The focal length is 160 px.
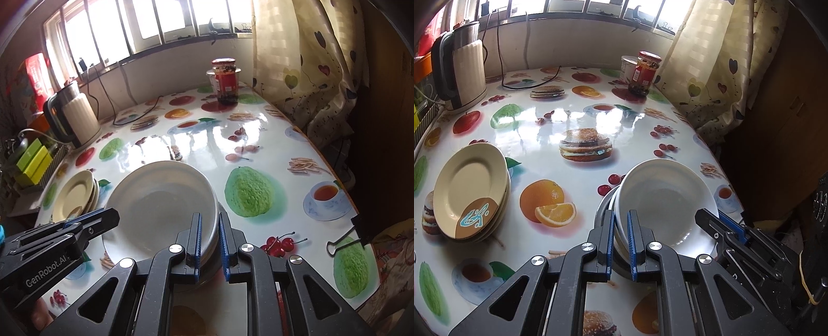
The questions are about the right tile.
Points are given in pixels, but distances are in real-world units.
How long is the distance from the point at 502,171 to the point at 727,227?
260mm

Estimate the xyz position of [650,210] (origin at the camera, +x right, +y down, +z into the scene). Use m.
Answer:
(0.031, 0.045, 0.165)

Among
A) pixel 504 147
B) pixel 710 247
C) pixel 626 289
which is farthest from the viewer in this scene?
pixel 504 147

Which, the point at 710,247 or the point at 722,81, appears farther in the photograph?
the point at 722,81

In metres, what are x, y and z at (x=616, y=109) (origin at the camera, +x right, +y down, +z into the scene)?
(-0.009, -0.144, 0.377)

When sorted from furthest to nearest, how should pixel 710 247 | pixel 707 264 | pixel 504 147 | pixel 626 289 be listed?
pixel 504 147 → pixel 626 289 → pixel 710 247 → pixel 707 264

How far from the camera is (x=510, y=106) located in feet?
0.97

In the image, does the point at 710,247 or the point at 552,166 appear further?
the point at 552,166

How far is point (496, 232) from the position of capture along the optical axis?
0.15 metres

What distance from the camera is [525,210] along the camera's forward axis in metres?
0.18

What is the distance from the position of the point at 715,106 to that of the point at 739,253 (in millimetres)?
660

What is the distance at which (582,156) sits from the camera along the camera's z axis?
0.26 metres

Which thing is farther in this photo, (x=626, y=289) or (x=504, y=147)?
(x=504, y=147)

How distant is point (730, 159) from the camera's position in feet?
2.80

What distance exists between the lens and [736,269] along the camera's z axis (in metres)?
0.07

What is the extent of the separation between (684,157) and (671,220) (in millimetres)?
201

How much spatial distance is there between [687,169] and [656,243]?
0.11 meters

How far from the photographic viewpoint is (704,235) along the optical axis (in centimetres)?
14.3

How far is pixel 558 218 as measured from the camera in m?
0.19

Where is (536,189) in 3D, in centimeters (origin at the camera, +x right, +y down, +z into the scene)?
(-11.9, 3.0, 20.5)

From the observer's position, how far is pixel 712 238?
0.13m

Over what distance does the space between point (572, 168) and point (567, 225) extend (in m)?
0.09

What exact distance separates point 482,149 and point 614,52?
0.58 m
